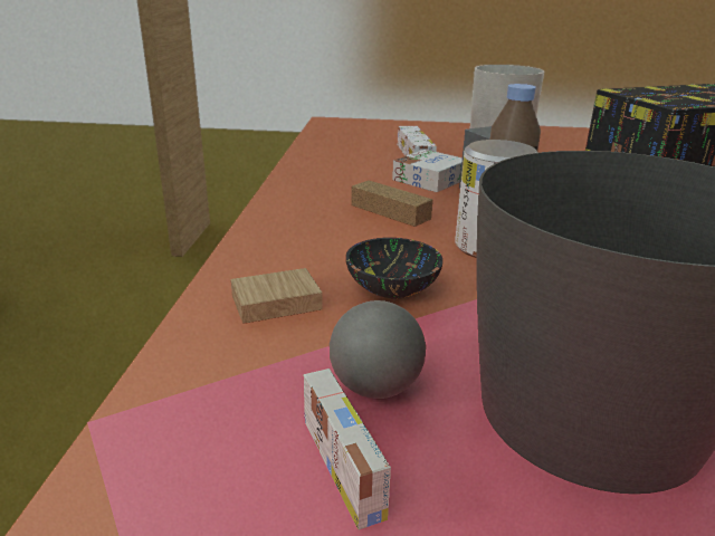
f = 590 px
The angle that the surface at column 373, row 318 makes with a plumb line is 70 degrees.
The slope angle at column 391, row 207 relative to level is 90 degrees.
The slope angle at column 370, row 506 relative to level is 90 degrees.
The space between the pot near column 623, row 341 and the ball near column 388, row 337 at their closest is 3.5 centimeters.
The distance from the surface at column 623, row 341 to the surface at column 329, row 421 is 16.1 centimeters.
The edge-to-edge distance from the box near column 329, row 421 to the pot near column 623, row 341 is 8.8 centimeters.
